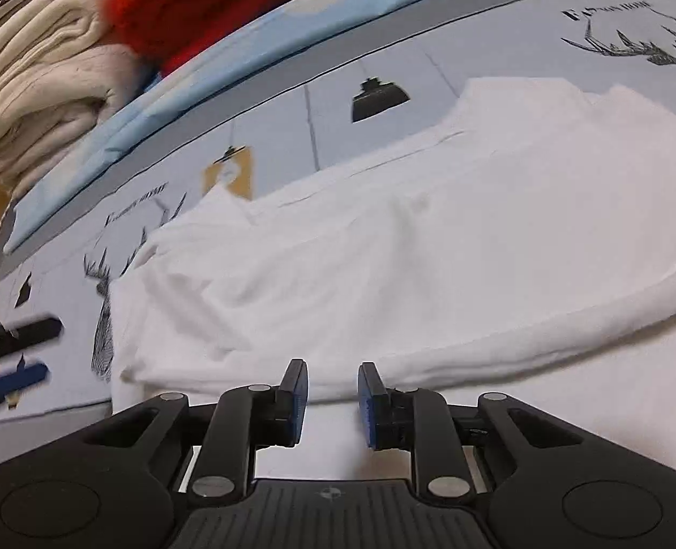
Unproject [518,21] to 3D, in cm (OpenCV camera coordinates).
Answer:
(19.1, -26.6, 33.0)

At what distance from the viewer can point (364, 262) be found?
0.878 feet

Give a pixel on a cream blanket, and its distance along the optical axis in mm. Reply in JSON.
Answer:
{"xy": [31, 84], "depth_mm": 570}

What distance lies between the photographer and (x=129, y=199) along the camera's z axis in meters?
0.476

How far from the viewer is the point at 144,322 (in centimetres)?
31.8

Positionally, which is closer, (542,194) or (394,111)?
(542,194)

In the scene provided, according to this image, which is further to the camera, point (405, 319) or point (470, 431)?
point (405, 319)

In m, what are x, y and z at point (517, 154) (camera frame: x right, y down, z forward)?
(0.127, -0.085, 0.255)

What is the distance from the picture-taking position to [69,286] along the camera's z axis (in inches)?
17.60

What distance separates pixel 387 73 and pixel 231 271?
0.822 ft

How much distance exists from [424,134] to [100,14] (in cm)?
70.3

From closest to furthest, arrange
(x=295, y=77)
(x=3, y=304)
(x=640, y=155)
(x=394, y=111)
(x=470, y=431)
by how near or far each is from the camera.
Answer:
(x=470, y=431) → (x=640, y=155) → (x=394, y=111) → (x=295, y=77) → (x=3, y=304)

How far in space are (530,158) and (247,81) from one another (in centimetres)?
40.3

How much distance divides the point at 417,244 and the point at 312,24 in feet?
1.339

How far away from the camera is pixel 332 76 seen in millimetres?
408

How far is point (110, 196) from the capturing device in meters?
0.514

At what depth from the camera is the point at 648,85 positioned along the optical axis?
22.8 cm

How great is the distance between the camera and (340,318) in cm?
25.1

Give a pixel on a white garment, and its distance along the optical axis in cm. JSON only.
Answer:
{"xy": [443, 239], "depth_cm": 25.0}
